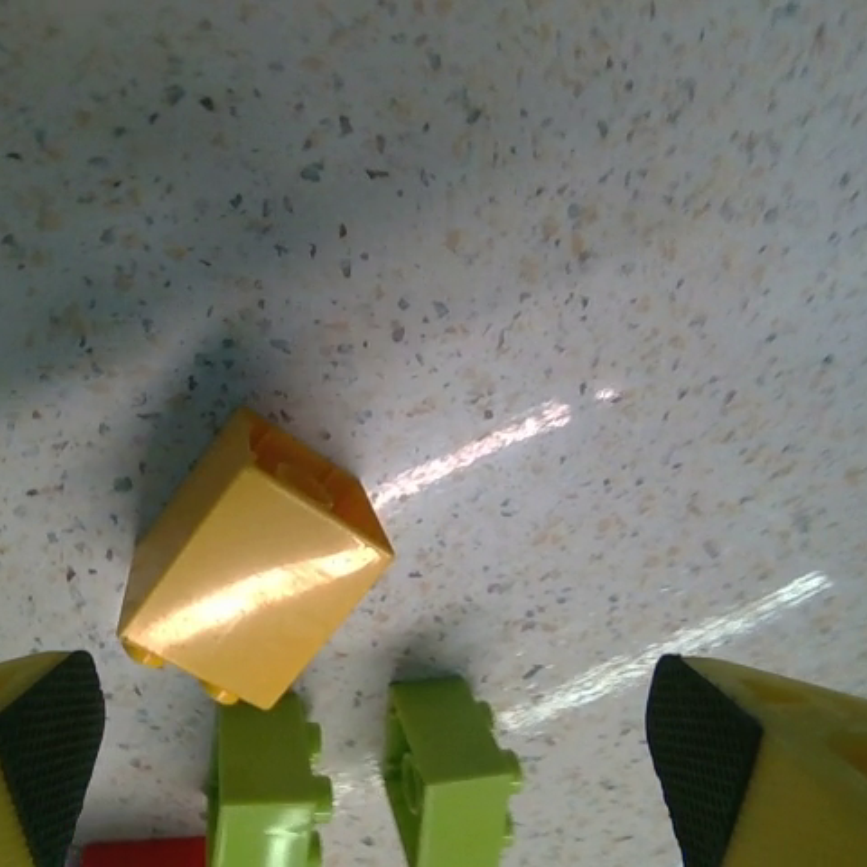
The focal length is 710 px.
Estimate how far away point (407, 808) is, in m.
0.165
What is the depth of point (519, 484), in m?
0.158
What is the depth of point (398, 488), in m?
0.153
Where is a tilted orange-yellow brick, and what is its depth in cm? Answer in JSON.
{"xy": [253, 582], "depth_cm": 11.7}
